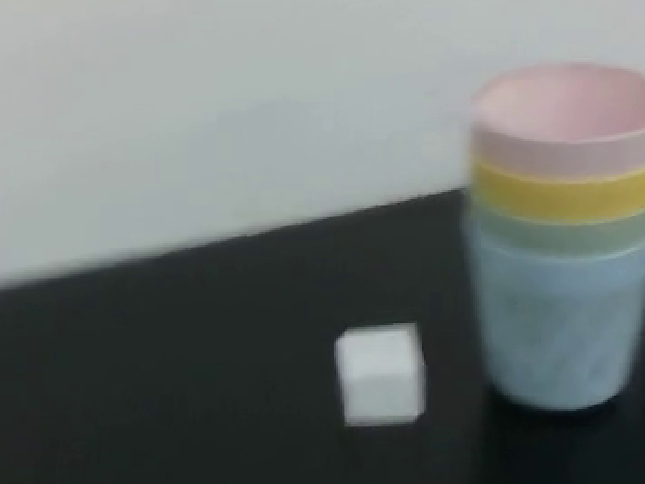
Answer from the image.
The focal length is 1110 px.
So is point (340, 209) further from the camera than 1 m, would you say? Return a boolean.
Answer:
False
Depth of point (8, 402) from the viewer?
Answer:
Approximately 0.531 m.
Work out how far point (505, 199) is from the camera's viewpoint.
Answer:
Approximately 0.453 m.
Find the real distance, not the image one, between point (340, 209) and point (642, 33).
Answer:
Approximately 0.215 m.
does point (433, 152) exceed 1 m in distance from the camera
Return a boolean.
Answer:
False
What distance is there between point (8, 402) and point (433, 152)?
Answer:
Approximately 0.311 m.
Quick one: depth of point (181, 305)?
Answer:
Approximately 0.602 m.
